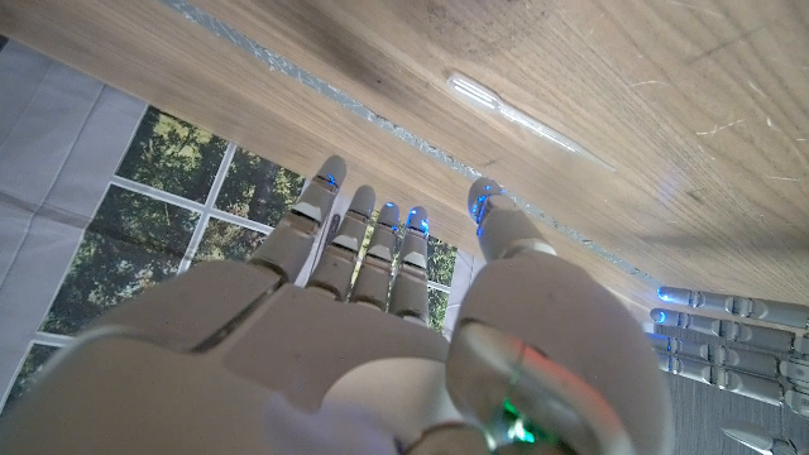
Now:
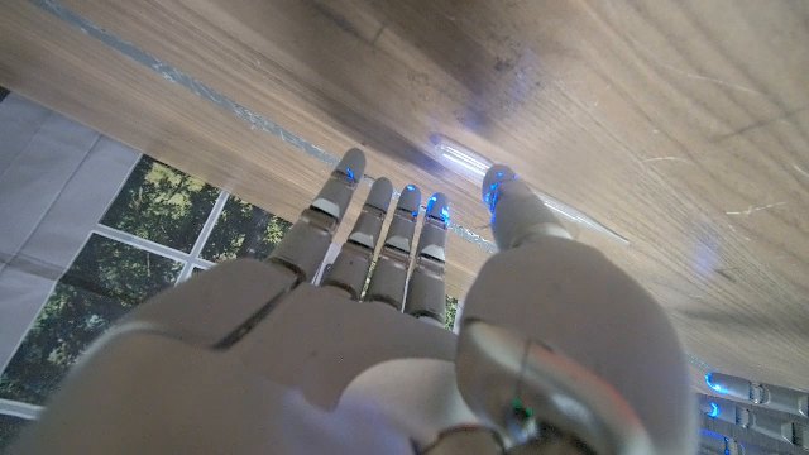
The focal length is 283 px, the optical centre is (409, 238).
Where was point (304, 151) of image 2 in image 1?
[319, 92]
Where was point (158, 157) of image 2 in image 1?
[165, 107]
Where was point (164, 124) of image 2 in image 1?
[177, 69]
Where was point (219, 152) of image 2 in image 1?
[231, 98]
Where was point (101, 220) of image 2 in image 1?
[117, 172]
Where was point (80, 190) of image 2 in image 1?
[92, 142]
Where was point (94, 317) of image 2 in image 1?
[123, 263]
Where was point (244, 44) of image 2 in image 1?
out of view
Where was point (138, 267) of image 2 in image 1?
[158, 216]
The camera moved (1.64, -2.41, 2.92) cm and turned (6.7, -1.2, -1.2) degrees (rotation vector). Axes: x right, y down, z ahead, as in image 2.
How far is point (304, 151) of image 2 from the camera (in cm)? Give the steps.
Same point in image 1: (319, 92)
Lens distortion: small, but non-square pixels can throw off triangulation
Depth by eye ≈ 24.5 cm
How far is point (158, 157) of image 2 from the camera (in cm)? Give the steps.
Same point in image 1: (165, 107)
Lens distortion: small, but non-square pixels can throw off triangulation
Depth by eye ≈ 38.7 cm
